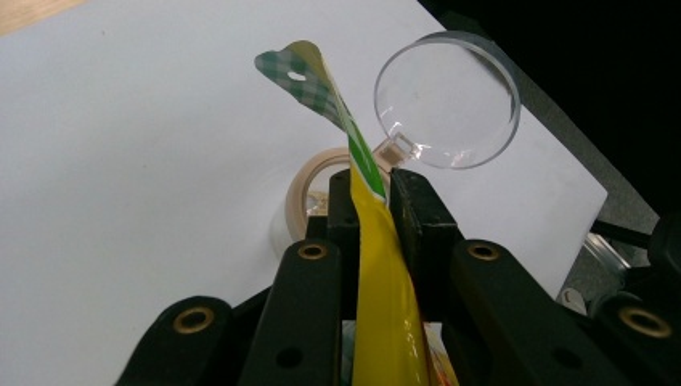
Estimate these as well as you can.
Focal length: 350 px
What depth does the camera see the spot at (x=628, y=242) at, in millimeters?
About 1196 millimeters.
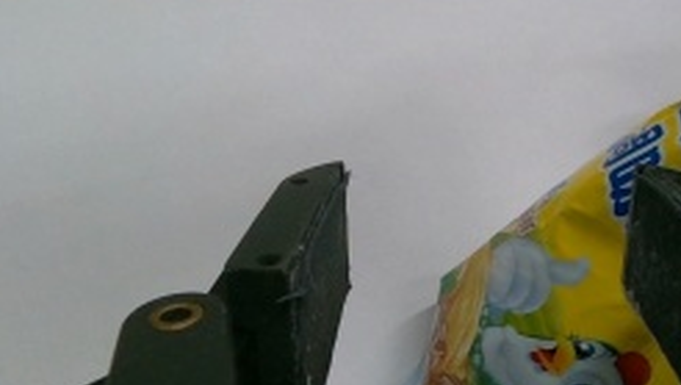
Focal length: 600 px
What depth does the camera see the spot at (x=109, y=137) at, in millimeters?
About 261 millimeters.
